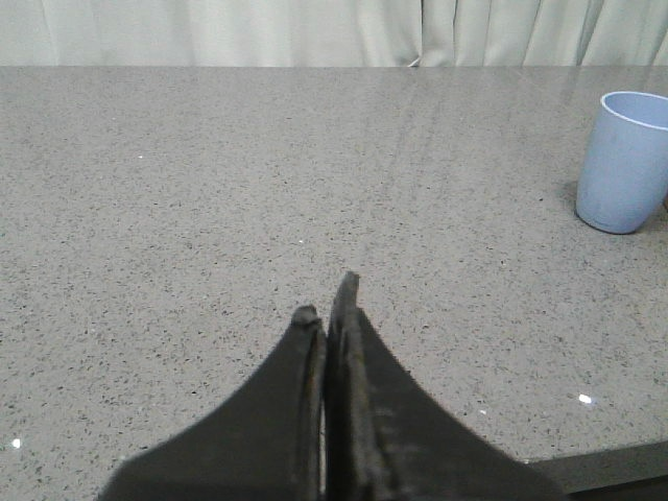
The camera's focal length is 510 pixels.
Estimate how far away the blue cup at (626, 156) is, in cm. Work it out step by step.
Real span ≈ 12.3 cm
Opposite edges: (616, 233), (636, 92)
Span in pixels = sqrt((636 - 616)^2 + (233 - 92)^2) = 142 px
Distance = focal length * real span / span in pixels = 510 * 12.3 / 142 = 44.2 cm
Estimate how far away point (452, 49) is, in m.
0.81
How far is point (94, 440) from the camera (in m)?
0.27
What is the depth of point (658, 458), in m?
0.29
